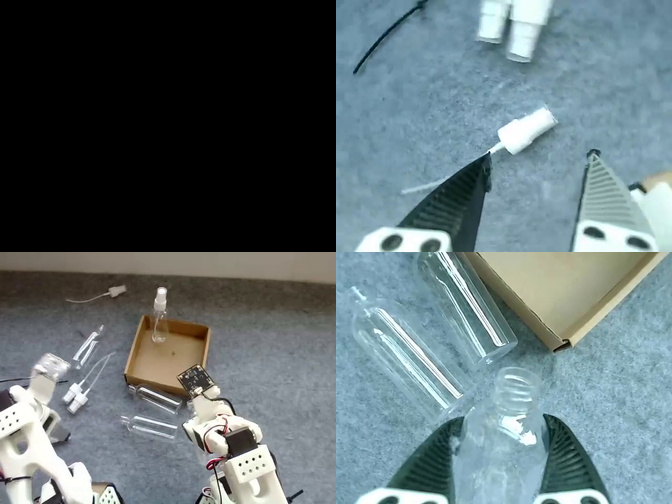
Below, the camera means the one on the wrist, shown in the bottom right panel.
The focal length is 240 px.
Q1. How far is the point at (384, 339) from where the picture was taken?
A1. 19 centimetres.

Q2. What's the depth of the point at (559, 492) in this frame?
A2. 8 centimetres.

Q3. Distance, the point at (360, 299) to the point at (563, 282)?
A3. 17 centimetres.

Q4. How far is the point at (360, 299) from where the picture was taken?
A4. 19 centimetres.

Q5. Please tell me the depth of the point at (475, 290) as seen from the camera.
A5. 17 centimetres.

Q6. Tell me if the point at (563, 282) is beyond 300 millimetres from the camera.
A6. No.

